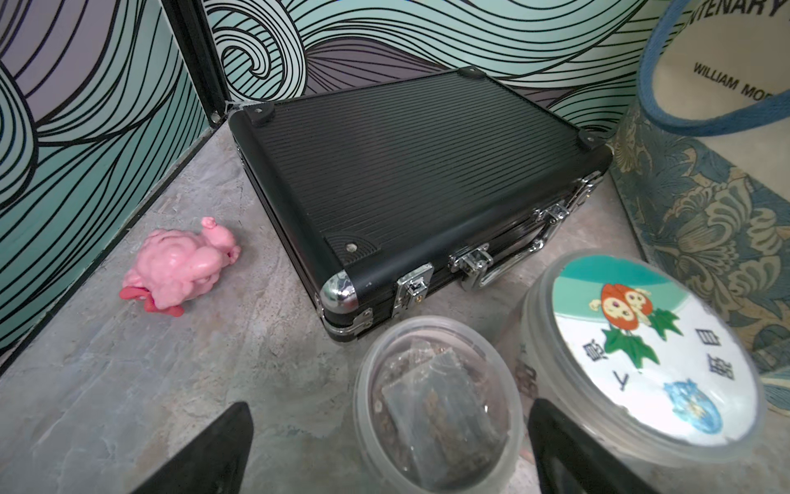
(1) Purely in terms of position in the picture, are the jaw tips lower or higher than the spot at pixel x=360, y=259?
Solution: Lower.
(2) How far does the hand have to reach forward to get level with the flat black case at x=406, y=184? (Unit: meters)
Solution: 0.128 m.
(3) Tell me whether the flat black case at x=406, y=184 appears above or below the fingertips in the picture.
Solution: Above.
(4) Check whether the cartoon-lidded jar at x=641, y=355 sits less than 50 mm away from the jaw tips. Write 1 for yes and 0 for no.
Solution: 0
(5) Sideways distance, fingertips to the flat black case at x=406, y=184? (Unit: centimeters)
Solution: Right by 1.2 cm.
